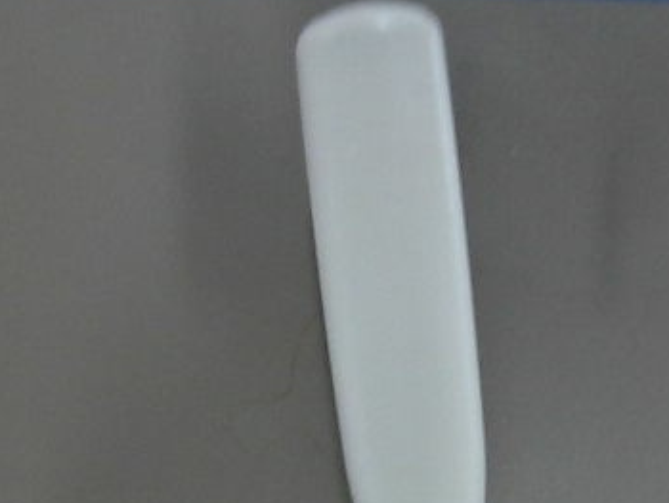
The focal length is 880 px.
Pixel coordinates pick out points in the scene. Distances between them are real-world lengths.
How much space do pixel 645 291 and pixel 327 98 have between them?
0.12m

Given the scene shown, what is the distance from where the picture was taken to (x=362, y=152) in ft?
0.72

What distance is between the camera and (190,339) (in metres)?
0.29

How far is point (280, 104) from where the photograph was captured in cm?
28.0

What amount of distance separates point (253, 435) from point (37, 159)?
4.34 inches

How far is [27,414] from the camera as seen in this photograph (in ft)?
0.97

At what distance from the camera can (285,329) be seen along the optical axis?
11.16 inches

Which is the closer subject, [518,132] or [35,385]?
[518,132]

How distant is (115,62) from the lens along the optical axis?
28.6 centimetres

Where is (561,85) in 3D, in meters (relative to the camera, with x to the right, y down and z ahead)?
(0.069, -0.051, 0.267)

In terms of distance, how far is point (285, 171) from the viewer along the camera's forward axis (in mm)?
281

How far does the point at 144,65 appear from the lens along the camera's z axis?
28.5 centimetres

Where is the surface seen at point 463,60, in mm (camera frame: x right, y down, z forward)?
(39, -58, 271)

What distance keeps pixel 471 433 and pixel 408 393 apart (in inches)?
0.82

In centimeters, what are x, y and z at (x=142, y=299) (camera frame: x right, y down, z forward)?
(-6.1, 1.6, 28.9)

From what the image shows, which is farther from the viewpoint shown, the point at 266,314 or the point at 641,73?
the point at 266,314

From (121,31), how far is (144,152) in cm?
3.7

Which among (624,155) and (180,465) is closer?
(624,155)

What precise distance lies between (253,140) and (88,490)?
12.7 centimetres

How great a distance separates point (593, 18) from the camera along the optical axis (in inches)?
10.42

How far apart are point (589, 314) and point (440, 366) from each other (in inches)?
2.86
